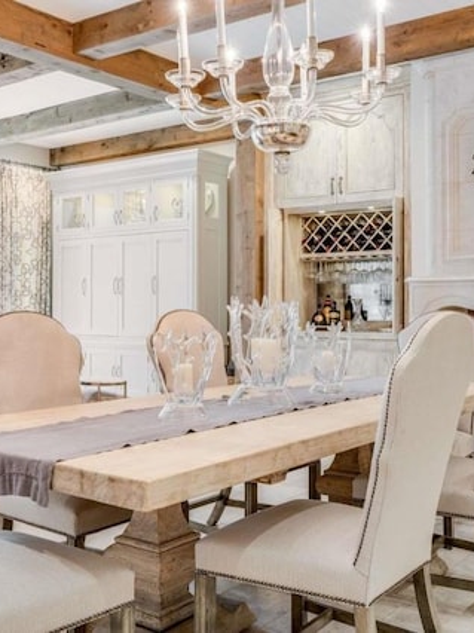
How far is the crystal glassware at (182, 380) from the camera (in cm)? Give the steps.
Opposite edges: (184, 334), (184, 417)
True size ≈ 26.0 cm
Apparent size = 417 - 334 = 83 px
Focal length ≈ 720 px
Depth = focal length * true size / apparent size = 720 * 26.0 / 83 = 225.5 cm
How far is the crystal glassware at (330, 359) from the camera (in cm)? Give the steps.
Opposite edges: (330, 326), (330, 394)
True size ≈ 26.7 cm
Apparent size = 394 - 326 = 68 px
Depth = focal length * true size / apparent size = 720 * 26.7 / 68 = 282.7 cm
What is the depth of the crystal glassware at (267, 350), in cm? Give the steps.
Opposite edges: (265, 299), (264, 399)
True size ≈ 36.6 cm
Apparent size = sqrt((265 - 264)^2 + (399 - 299)^2) = 100 px
Depth = focal length * true size / apparent size = 720 * 36.6 / 100 = 263.5 cm
